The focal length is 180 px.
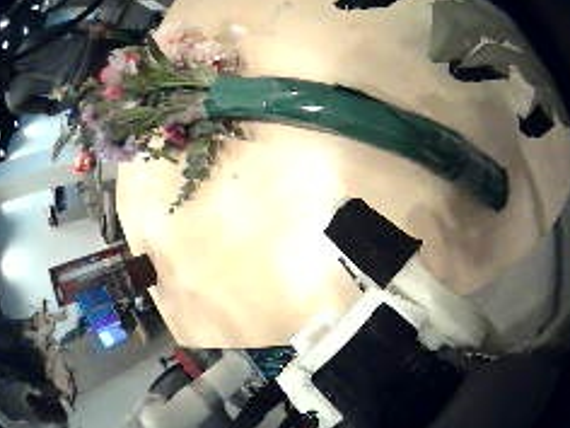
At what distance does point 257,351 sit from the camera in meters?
0.359

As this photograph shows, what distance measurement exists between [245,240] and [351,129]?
0.610ft

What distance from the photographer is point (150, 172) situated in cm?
37.0

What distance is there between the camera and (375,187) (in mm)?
154

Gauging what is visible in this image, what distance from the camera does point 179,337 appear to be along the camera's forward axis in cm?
52.9

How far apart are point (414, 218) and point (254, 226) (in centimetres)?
17.4

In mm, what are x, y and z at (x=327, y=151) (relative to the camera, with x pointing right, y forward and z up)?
(41, 170, 59)

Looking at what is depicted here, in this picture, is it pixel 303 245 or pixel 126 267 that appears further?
pixel 126 267

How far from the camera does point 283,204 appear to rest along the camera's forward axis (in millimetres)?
204

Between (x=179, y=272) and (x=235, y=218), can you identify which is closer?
(x=235, y=218)

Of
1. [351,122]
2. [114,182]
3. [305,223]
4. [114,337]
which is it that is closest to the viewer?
[351,122]

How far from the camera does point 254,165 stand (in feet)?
0.699

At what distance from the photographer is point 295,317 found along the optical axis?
0.223 metres

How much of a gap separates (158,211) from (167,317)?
1.557ft

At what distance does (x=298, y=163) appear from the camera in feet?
0.610

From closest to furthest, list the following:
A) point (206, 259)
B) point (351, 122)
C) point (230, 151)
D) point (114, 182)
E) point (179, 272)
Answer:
point (351, 122)
point (230, 151)
point (206, 259)
point (179, 272)
point (114, 182)

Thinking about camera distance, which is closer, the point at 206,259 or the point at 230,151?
the point at 230,151

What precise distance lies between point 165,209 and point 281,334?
0.354 metres

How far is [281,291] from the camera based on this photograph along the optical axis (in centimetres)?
22.7

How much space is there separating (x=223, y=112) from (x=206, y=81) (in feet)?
0.179

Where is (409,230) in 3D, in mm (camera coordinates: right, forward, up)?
(109, 144, -12)

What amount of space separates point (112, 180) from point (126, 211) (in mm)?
2554

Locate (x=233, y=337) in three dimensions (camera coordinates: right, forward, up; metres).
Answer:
(-0.101, 0.316, -0.256)
